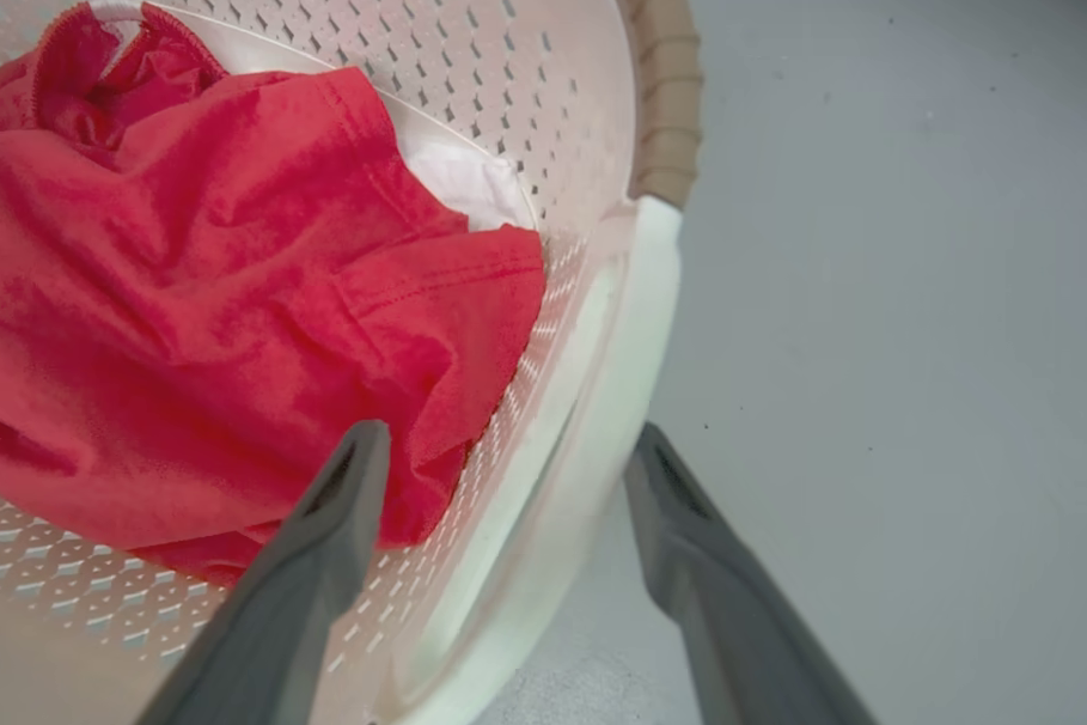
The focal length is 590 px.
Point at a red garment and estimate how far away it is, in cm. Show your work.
Pixel: (209, 316)
Opposite edges: (118, 549), (297, 73)
Size in the image = √((297 − 118)² + (549 − 73)²) = 509 px
Actual size ≈ 17.1 cm
Distance = focal length × actual size ÷ size in the image = 590 × 17.1 ÷ 509 = 19.8 cm
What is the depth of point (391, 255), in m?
0.200
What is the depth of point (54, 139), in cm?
19.6
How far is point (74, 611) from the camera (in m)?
0.174
